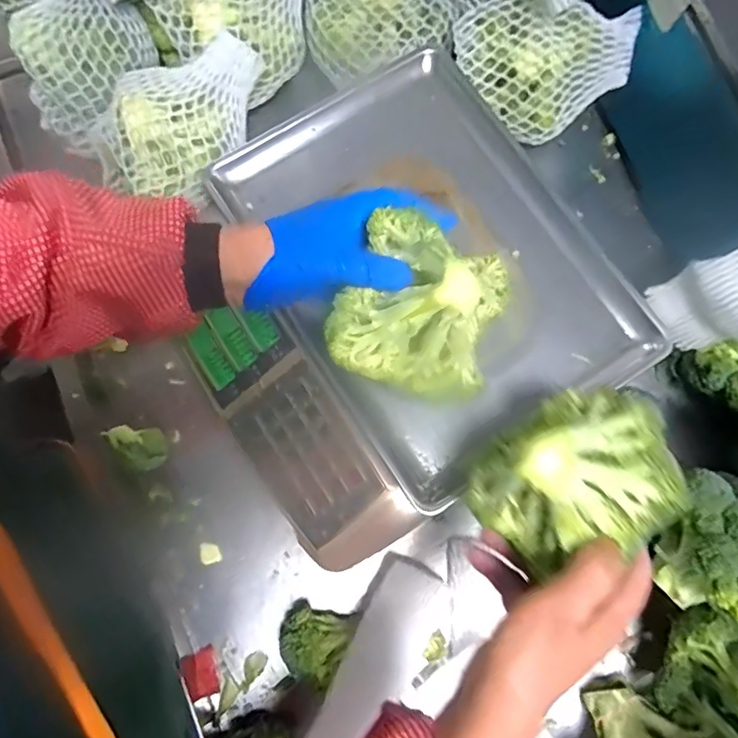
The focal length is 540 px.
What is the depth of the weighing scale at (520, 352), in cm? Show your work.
Opposite edges: (235, 435), (571, 212)
Physical span ≈ 35.6 cm
Apparent span = √((571 − 235)² + (435 − 212)²) = 403 px
Distance = focal length × physical span ÷ apparent span = 540 × 35.6 ÷ 403 = 47.7 cm
